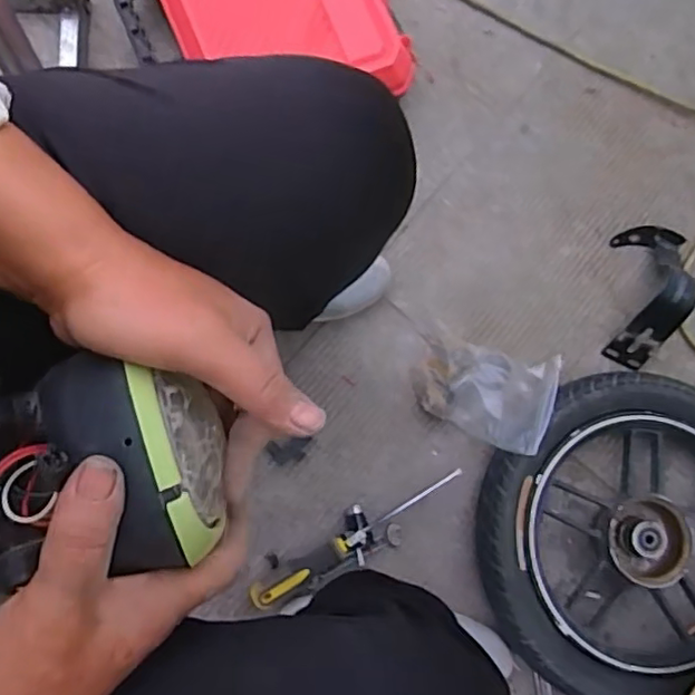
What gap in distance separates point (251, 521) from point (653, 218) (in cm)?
62.8

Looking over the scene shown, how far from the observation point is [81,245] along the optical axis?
267 mm

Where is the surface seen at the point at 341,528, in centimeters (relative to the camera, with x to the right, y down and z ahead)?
(-0.6, 19.9, 73.3)

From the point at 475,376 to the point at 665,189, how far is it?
1.247 feet

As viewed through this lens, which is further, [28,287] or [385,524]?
[385,524]

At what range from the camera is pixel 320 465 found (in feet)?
2.482

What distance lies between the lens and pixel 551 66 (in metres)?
0.883

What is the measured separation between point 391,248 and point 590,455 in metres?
0.342

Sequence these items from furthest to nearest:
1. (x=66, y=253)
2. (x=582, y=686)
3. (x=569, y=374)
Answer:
(x=569, y=374), (x=582, y=686), (x=66, y=253)

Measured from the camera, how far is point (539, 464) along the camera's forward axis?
712 mm

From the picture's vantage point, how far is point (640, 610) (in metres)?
0.766

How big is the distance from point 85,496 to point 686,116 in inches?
36.12

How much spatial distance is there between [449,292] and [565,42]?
1.294 ft

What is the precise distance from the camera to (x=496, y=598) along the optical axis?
687 millimetres

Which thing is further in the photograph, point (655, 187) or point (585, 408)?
point (655, 187)

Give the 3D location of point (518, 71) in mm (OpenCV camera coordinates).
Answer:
(223, -360, 868)

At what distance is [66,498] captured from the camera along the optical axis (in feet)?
0.832

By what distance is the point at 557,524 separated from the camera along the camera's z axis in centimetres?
77.4

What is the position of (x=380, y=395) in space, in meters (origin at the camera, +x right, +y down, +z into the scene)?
(0.039, 0.056, 0.780)

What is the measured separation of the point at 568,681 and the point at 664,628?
158 mm

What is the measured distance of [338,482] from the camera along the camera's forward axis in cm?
75.3

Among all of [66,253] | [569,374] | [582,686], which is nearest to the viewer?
[66,253]

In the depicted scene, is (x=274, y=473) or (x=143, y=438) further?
(x=274, y=473)
